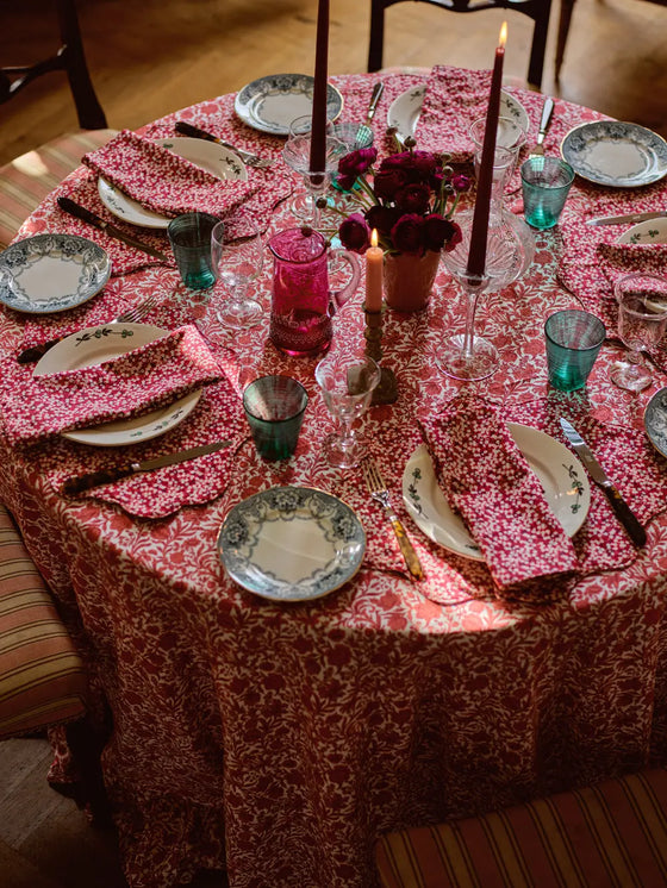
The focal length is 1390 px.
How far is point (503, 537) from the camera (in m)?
1.735
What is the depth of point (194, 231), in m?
2.127
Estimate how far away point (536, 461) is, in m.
1.847
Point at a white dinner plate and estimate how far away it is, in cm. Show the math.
Pixel: (541, 463)
Edge pixels: (407, 508), (586, 475)
Size in pixels = sqrt((586 - 407)**2 + (508 - 475)**2) = 182 px
Actual size ~ 23.7 cm
Depth = focal length * actual size / size in pixels = 1390 * 23.7 / 182 = 181.0 cm
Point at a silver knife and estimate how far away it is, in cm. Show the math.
Pixel: (137, 467)
Edge pixels: (62, 488), (230, 442)
Size in pixels = sqrt((230 - 62)**2 + (488 - 442)**2) = 174 px
Actual size ~ 22.8 cm
Depth = focal length * actual size / size in pixels = 1390 * 22.8 / 174 = 182.1 cm
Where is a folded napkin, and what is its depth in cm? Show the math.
Pixel: (497, 494)
Edge pixels: (447, 406), (544, 575)
Size in pixels = sqrt((544 - 447)**2 + (575 - 406)**2) = 195 px
Actual size ~ 25.0 cm
Depth = focal length * actual size / size in pixels = 1390 * 25.0 / 195 = 178.2 cm
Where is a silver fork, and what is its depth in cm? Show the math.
Pixel: (120, 319)
Edge pixels: (17, 360), (156, 302)
Size in pixels = sqrt((156 - 17)**2 + (360 - 302)**2) = 151 px
Actual size ~ 22.4 cm
Depth = focal length * actual size / size in pixels = 1390 * 22.4 / 151 = 206.2 cm
